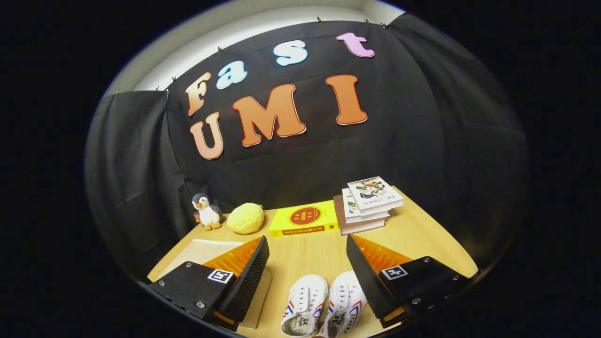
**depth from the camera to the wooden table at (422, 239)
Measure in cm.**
Estimated at 31.4 centimetres.

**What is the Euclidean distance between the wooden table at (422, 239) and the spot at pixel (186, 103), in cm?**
That's roughly 155.8 centimetres.

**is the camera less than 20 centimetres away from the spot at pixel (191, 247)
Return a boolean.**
false

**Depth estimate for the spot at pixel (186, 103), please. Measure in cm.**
Its depth is about 77.1 centimetres.

